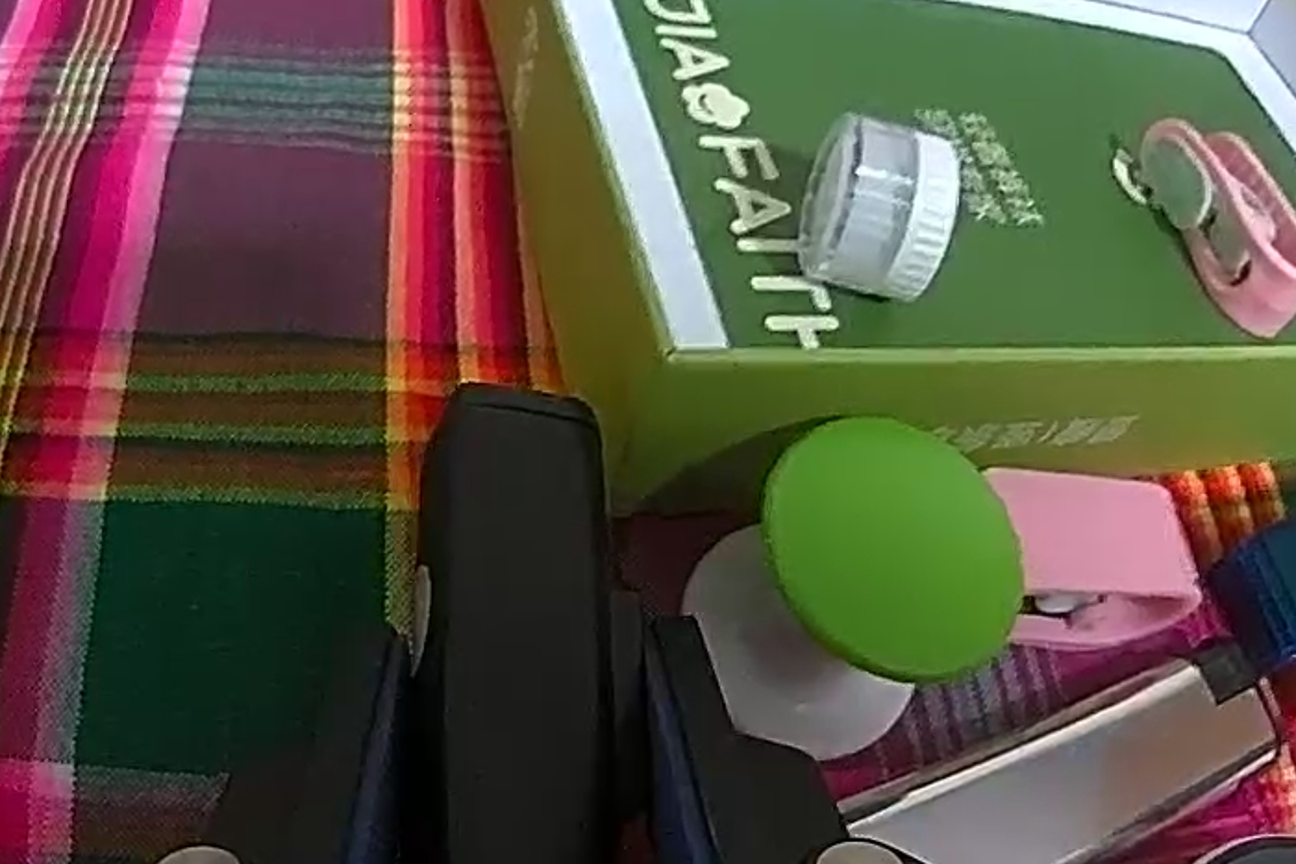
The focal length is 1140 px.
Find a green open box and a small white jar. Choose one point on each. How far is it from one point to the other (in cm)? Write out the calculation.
Green open box: pixel (1071, 391), depth ≈ 13.9 cm
Small white jar: pixel (876, 209), depth ≈ 16.3 cm
Gap in the image plane ≈ 3.3 cm
Depth gap = 16.3 - 13.9 = 2.4 cm
Total distance = √(gap in the image plane² + depth gap²) = √(3.3² + 2.4²) = 4.1 cm
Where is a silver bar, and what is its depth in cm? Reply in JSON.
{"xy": [1061, 770], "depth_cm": 12.7}
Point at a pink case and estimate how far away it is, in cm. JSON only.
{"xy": [1089, 557], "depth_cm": 13.2}
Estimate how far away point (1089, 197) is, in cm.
21.1
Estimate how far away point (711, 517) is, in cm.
15.1
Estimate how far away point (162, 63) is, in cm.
19.2
